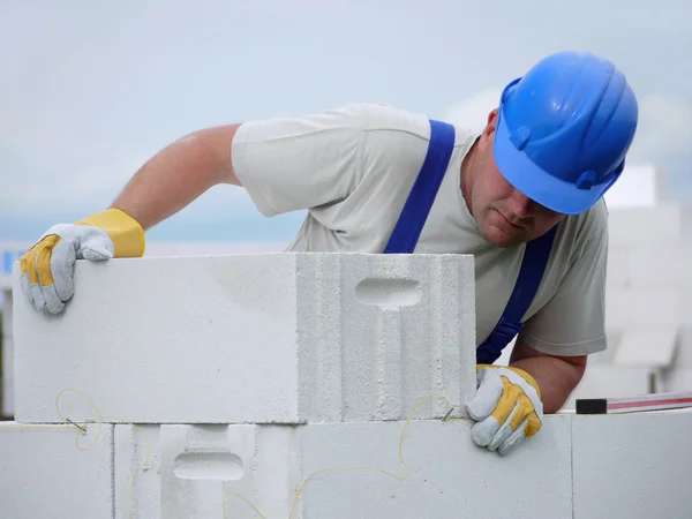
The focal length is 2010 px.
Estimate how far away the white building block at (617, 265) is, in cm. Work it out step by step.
Edges: (617, 245), (619, 289)
True size ≈ 33.7 cm
Apparent size = √((619 - 617)² + (289 - 245)²) = 44 px
Depth = focal length · true size / apparent size = 2010 · 33.7 / 44 = 1539.5 cm
